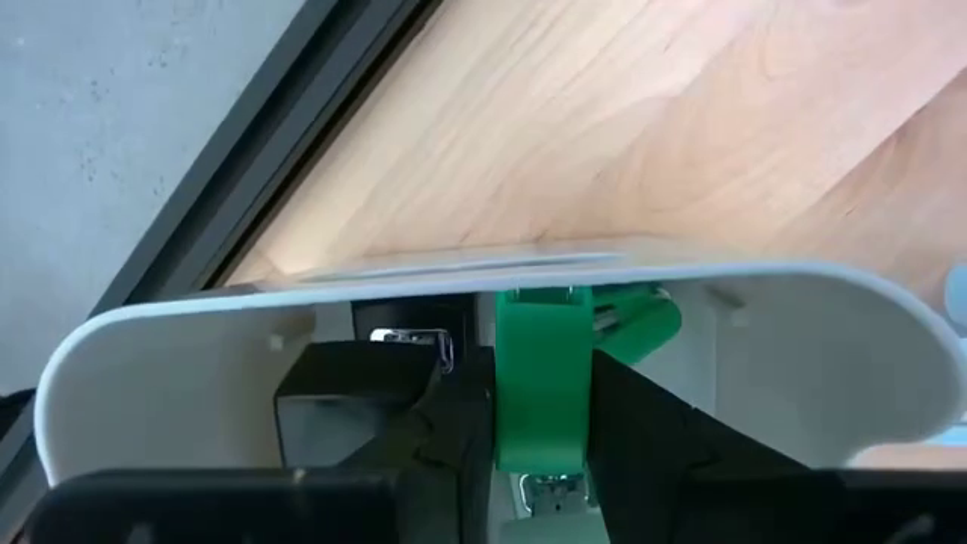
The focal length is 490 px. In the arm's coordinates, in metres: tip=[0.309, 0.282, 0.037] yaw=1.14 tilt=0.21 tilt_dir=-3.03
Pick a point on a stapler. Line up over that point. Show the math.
Stapler: pixel (541, 377)
Where the gripper would land: (532, 362)
Offset right in the picture ~ 0.002 m
Offset up in the picture ~ 0.004 m
Picture right, in the arm's axes = (cos(yaw), sin(yaw)) = (cos(1.14), sin(1.14)) = (0.418, 0.909)
Picture up, in the arm's axes = (-sin(yaw), cos(yaw)) = (-0.909, 0.418)
Move = offset right * picture right + offset up * picture up = 0.002 * (0.418, 0.909) + 0.004 * (-0.909, 0.418) = (-0.003, 0.003) m
New position = tip + move = (0.309, 0.282) + (-0.003, 0.003) = (0.306, 0.285) m
Distance to move = sqrt((-0.003)**2 + 0.003**2) = 0.004 m
Lined up already (within 0.02 m)? 0.004 < 0.02, so yes
